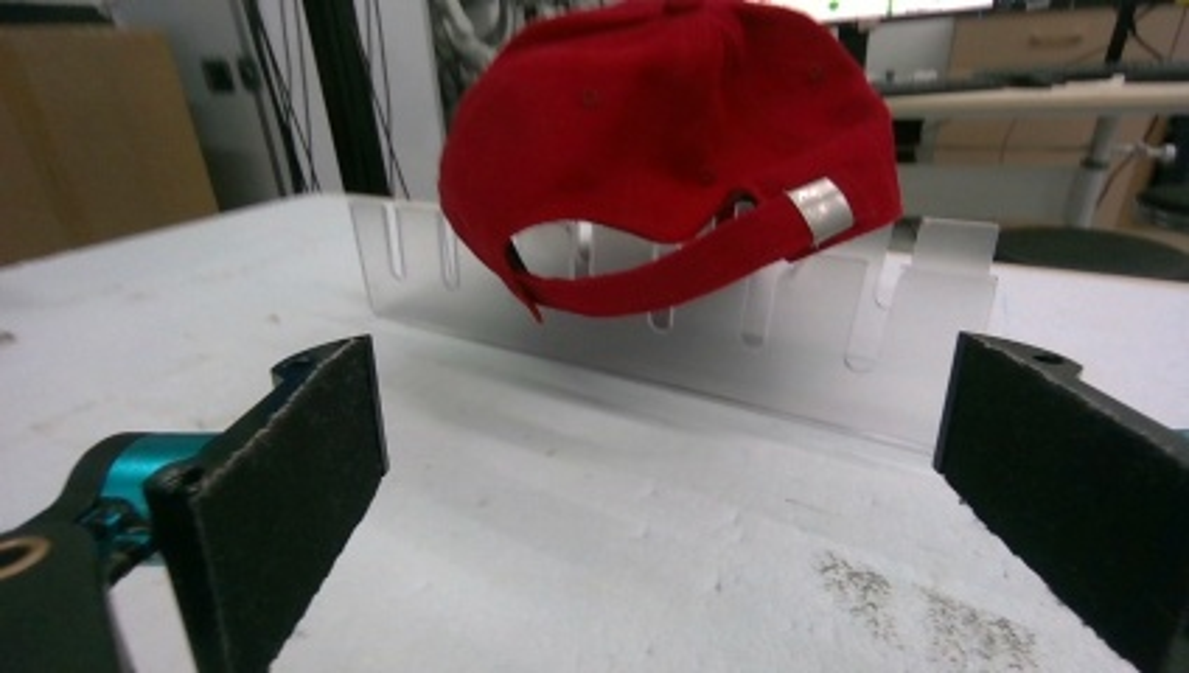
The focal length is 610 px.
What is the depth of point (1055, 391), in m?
0.074
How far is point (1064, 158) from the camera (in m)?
1.841
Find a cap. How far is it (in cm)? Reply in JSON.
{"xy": [657, 110], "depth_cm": 22.1}
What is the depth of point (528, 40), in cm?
26.2
